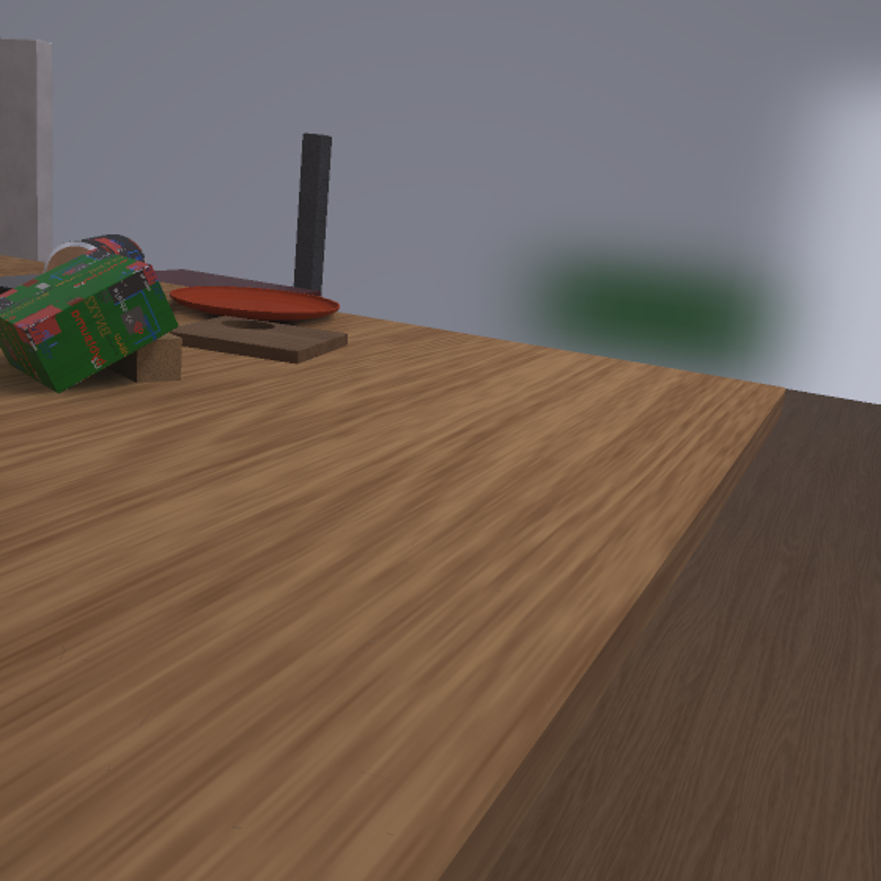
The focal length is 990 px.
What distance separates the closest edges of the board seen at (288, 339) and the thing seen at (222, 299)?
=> 1.1 inches
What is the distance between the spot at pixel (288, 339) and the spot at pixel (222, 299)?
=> 11.0 inches
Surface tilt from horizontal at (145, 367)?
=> 90 deg
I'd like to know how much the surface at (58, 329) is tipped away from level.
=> 90 deg
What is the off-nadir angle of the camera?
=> 75 deg
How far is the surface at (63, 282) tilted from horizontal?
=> 27 deg
